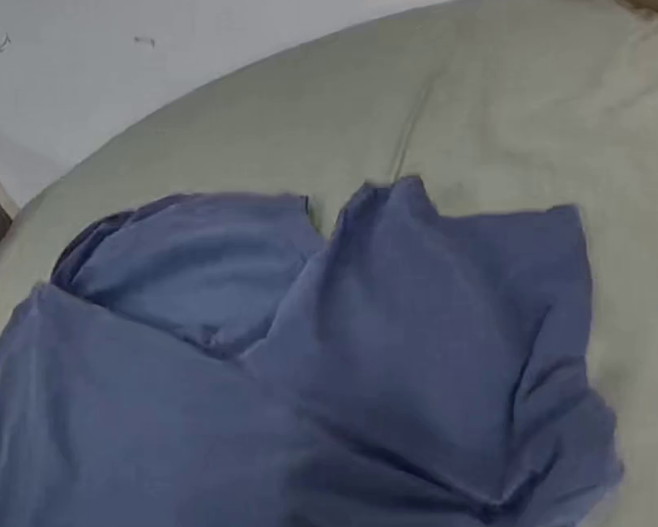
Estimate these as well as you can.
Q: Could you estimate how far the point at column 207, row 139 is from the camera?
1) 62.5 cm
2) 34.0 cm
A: 1)
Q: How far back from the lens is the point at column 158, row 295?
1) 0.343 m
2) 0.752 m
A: 1)
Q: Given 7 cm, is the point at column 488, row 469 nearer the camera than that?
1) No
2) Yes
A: 1)
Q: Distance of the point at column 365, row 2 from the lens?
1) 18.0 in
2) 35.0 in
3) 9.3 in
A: 2)
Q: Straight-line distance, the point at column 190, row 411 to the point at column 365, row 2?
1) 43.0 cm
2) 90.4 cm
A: 2)
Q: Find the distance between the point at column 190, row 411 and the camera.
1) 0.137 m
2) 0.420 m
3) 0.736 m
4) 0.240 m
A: 4)
